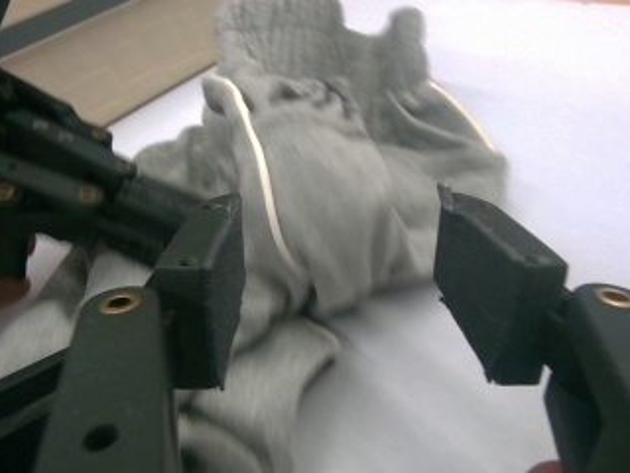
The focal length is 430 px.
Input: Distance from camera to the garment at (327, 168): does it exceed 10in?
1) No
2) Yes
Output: 1)
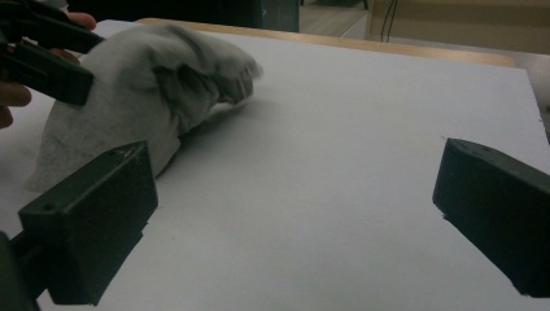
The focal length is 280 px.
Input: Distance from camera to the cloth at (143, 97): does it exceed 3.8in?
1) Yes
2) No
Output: 1)
